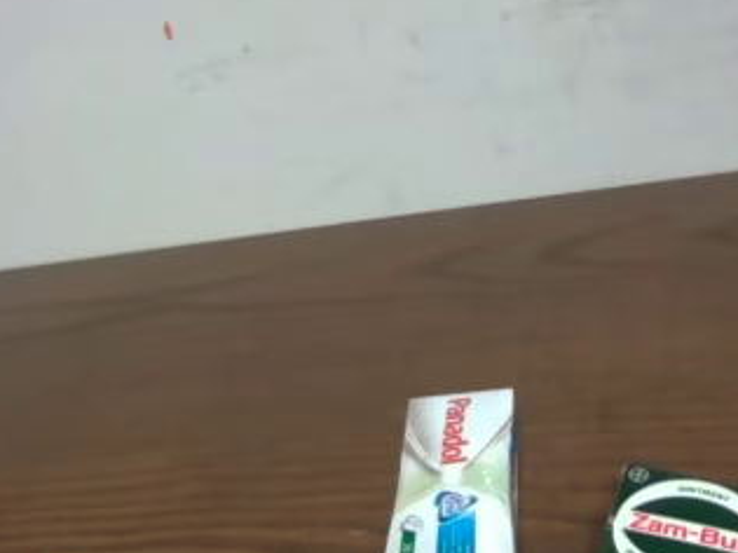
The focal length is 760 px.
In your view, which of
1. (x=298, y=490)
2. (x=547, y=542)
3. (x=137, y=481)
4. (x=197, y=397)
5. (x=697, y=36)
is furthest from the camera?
(x=697, y=36)

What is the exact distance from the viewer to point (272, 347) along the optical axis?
478 millimetres

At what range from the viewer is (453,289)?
0.50 metres

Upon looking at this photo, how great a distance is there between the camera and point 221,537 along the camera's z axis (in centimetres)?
34.0

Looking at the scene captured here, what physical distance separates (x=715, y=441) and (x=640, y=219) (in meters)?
0.24

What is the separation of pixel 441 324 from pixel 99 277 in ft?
1.00

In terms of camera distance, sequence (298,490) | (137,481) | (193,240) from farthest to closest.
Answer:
(193,240) → (137,481) → (298,490)

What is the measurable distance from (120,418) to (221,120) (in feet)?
0.84

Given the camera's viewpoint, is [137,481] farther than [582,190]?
No

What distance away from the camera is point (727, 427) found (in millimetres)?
336

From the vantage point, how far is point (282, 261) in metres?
0.59

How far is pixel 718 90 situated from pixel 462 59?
0.19 m

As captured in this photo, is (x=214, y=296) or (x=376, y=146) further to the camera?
(x=376, y=146)

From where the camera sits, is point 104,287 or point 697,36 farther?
point 104,287

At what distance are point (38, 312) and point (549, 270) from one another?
0.38 metres

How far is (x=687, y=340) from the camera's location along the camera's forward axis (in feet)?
1.31

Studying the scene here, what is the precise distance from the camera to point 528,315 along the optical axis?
0.46 meters

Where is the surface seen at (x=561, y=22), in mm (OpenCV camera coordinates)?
(137, -180, 546)

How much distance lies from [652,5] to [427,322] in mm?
281

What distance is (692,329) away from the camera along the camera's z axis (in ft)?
1.35

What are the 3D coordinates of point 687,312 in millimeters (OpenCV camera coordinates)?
(184, 21, 425)

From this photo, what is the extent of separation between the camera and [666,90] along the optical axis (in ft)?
1.83

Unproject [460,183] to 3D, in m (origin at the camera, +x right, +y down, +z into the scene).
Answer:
(0.073, -0.072, 0.606)
